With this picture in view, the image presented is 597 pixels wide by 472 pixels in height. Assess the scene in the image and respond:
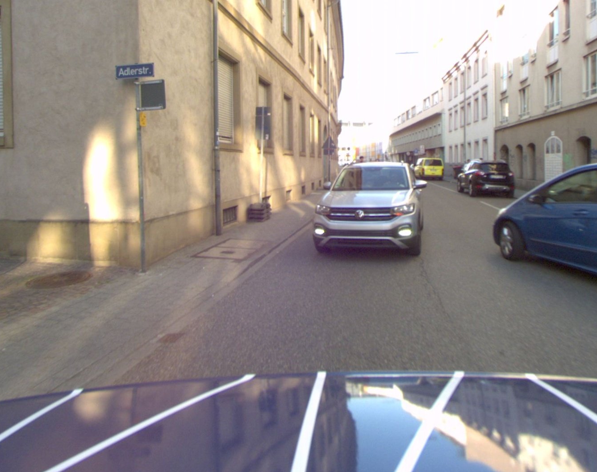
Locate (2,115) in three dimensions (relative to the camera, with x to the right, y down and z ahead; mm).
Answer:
(-4597, -1884, 6378)

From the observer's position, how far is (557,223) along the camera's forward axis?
5.11 meters

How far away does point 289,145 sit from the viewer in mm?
15439

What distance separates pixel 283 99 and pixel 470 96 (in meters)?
21.6

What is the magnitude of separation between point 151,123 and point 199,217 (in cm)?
227

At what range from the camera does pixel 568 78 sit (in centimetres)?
1421

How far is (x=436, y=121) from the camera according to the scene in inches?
1627

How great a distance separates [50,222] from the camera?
21.4 ft

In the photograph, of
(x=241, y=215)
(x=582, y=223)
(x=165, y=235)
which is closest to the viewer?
(x=582, y=223)

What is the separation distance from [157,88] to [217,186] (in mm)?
2576

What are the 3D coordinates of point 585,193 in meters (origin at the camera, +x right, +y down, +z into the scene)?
(3.66, -0.54, 4.96)

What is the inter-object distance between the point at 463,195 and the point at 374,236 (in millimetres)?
15432

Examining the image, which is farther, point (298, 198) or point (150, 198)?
point (298, 198)

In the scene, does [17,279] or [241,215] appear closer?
[17,279]

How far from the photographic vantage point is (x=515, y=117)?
20354mm

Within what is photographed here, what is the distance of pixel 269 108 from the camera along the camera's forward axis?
12481mm

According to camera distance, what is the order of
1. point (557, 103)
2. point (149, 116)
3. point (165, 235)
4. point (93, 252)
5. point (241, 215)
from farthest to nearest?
point (557, 103) → point (241, 215) → point (165, 235) → point (93, 252) → point (149, 116)

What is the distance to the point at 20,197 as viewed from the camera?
260 inches

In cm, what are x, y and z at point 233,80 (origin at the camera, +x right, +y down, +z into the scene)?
(-159, -379, 957)

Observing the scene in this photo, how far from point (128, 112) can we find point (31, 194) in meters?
2.12

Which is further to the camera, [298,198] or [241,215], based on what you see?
[298,198]

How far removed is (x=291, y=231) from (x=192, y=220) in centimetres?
292

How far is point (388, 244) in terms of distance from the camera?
614 cm
